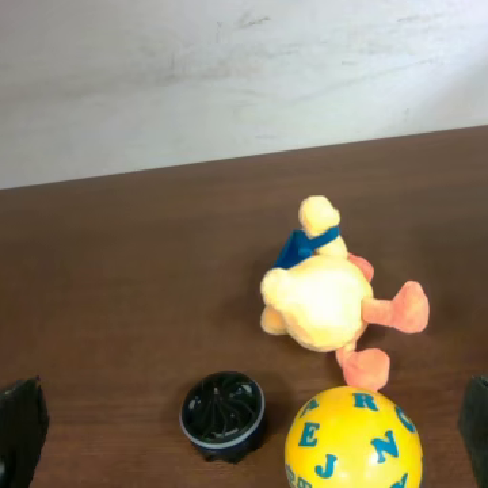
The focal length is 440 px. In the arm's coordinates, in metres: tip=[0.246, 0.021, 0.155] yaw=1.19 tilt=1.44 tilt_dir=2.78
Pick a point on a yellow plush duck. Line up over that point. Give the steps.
Yellow plush duck: pixel (323, 307)
Spot straight below the gripper: below the image
Gap right in the image ≈ 0.025 m
Gap up in the image ≈ 0.155 m
Image right, in the arm's axes = (cos(yaw), sin(yaw)) = (cos(1.19), sin(1.19)) = (0.372, 0.928)
Image up, in the arm's axes = (-sin(yaw), cos(yaw)) = (-0.928, 0.372)
Move = gap right · image right + gap up · image up = 0.025 · (0.372, 0.928) + 0.155 · (-0.928, 0.372) = (-0.135, 0.081) m
Goal = tip + move = (0.246, 0.021) + (-0.135, 0.081) = (0.111, 0.102) m
Length of the move = √((-0.135)² + 0.081²) = 0.157 m
Lined up before the move (within 0.02 m)? 0.157 ≥ 0.02, so no
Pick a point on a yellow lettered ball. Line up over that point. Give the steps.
Yellow lettered ball: pixel (353, 442)
Spot straight below the gripper: below the image
Gap right in the image ≈ 0.028 m
Gap up in the image ≈ 0.059 m
Image right, in the arm's axes = (cos(yaw), sin(yaw)) = (cos(1.19), sin(1.19)) = (0.372, 0.928)
Image up, in the arm's axes = (-sin(yaw), cos(yaw)) = (-0.928, 0.372)
Move = gap right · image right + gap up · image up = 0.028 · (0.372, 0.928) + 0.059 · (-0.928, 0.372) = (-0.044, 0.048) m
Goal = tip + move = (0.246, 0.021) + (-0.044, 0.048) = (0.202, 0.069) m
Length of the move = √((-0.044)² + 0.048²) = 0.065 m
Lined up before the move (within 0.02 m)? 0.065 ≥ 0.02, so no
